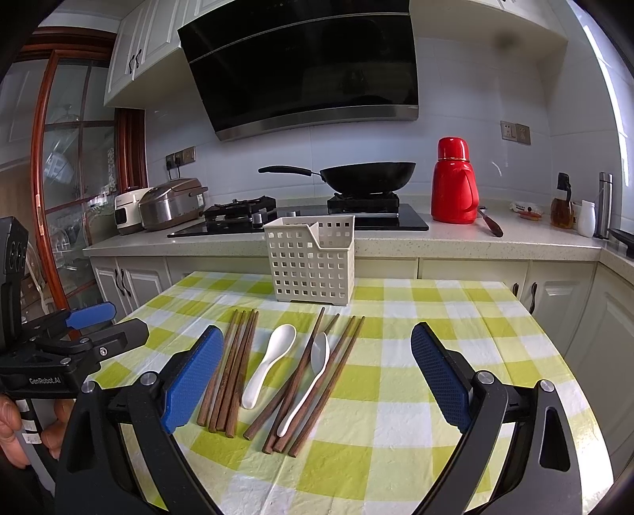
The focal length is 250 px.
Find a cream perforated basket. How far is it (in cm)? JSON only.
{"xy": [311, 251], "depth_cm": 40.5}
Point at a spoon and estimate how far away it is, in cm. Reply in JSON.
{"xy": [280, 342], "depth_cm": 32.2}
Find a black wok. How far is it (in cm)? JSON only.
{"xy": [366, 178], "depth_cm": 61.8}
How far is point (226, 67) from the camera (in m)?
0.712
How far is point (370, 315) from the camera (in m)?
0.393
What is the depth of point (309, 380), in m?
0.267
